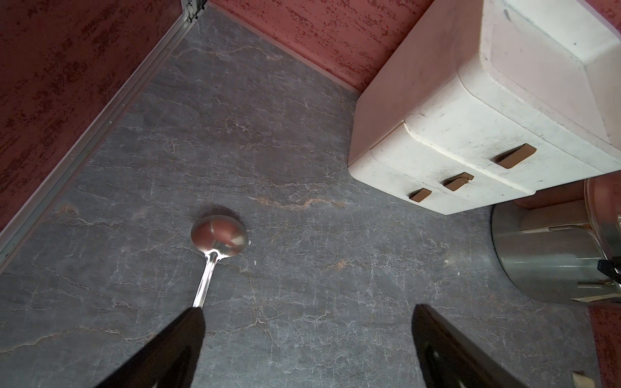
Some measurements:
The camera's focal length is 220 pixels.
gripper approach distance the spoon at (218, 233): 170 mm.
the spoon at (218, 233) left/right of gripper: Left.
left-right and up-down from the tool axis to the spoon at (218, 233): Left: 117 mm, down: 86 mm.
